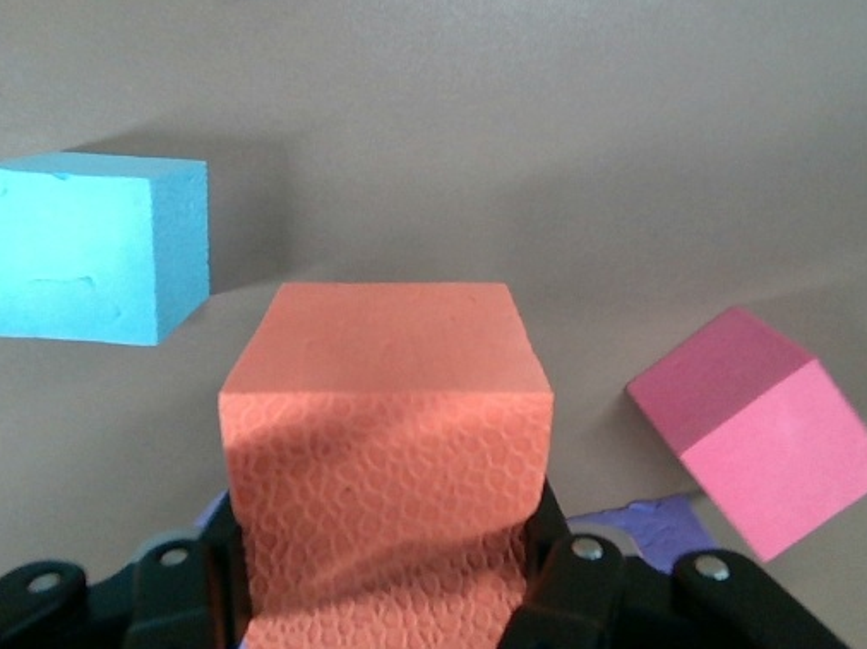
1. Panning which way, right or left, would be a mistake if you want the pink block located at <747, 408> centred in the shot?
Left
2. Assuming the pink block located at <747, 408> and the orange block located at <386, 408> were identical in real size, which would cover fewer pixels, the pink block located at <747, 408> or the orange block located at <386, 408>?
The pink block
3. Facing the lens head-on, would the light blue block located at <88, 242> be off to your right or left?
Right
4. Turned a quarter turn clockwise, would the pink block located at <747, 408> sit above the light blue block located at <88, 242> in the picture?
No
